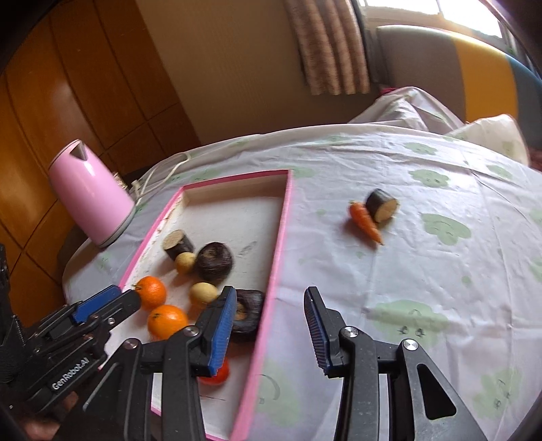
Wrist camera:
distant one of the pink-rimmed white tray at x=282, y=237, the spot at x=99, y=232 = the spot at x=99, y=232
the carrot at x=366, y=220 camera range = 7.8 in
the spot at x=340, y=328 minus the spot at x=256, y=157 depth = -11.4 in
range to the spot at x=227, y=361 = 5.7 in
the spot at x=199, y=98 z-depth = 50.2 in
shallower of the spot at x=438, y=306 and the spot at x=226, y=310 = the spot at x=226, y=310
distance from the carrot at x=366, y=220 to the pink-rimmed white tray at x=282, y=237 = 3.5 in
